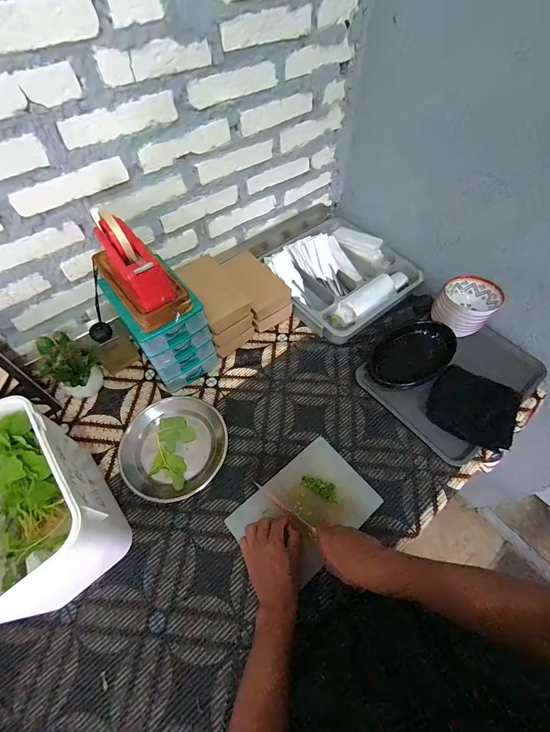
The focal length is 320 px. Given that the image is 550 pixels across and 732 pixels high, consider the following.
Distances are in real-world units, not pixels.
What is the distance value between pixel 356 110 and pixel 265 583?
0.99 meters

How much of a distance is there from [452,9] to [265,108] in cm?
35.1

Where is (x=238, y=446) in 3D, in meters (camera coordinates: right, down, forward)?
(-0.076, 0.167, 0.665)

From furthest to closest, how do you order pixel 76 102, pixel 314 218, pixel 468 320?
1. pixel 314 218
2. pixel 468 320
3. pixel 76 102

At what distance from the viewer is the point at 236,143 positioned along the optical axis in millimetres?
663

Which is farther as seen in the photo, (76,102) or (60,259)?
(60,259)

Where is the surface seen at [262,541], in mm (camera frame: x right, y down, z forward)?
(-19, 278, 509)

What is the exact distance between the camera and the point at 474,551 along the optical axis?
125.1cm

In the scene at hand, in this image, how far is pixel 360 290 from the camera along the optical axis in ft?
2.62

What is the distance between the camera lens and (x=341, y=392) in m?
0.72

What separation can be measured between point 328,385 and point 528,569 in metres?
1.18

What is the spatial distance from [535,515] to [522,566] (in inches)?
8.03

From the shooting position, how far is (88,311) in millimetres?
718

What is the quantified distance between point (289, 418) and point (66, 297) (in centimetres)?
52.3

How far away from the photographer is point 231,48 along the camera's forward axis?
1.791 feet

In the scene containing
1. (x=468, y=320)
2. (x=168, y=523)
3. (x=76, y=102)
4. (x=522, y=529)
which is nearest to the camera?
(x=76, y=102)

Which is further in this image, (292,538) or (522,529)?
(522,529)

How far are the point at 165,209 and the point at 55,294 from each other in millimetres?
279

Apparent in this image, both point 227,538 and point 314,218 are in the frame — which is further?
point 314,218

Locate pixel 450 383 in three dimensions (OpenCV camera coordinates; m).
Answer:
(0.369, 0.037, 0.676)

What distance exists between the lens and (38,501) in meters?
0.51

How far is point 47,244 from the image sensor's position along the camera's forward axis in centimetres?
56.9

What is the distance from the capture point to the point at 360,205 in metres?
0.95
